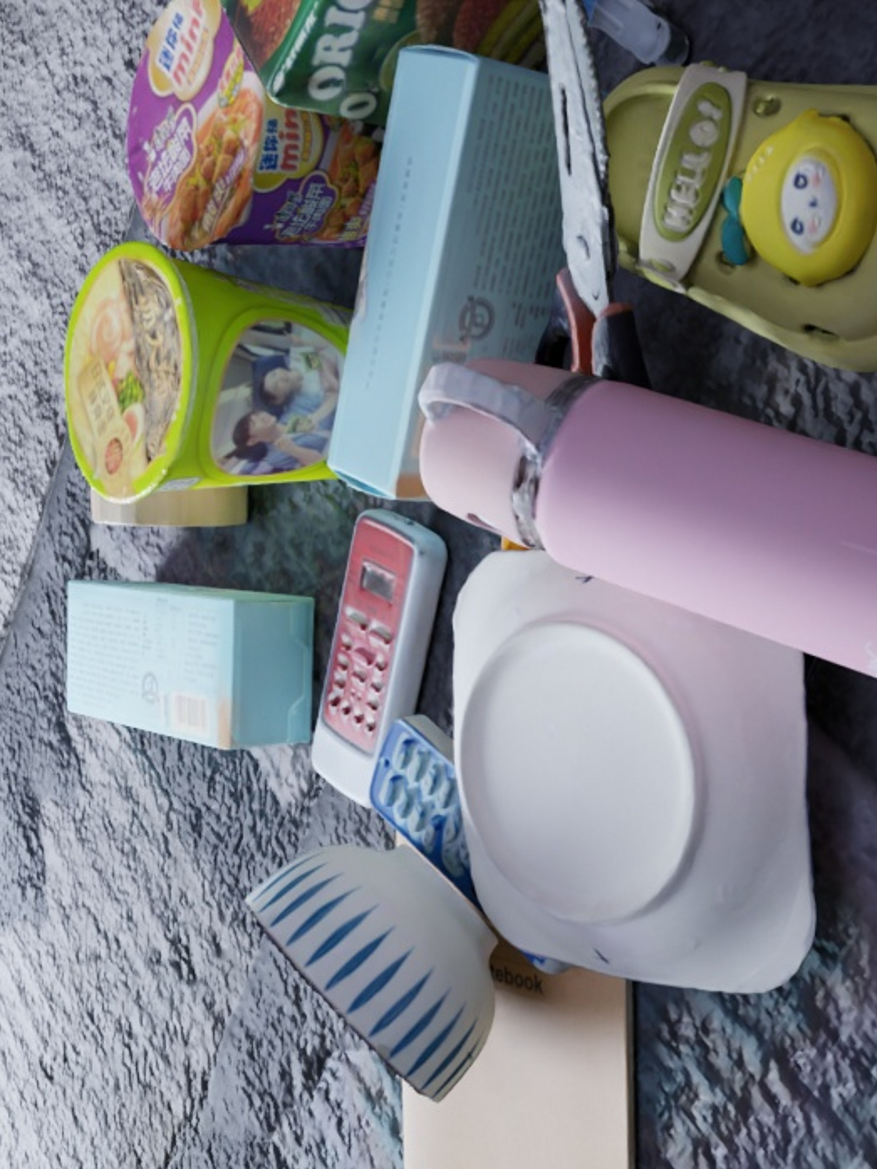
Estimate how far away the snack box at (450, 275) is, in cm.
61.9
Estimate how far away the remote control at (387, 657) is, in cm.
71.6
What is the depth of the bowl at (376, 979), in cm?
64.2
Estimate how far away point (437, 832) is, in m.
0.634
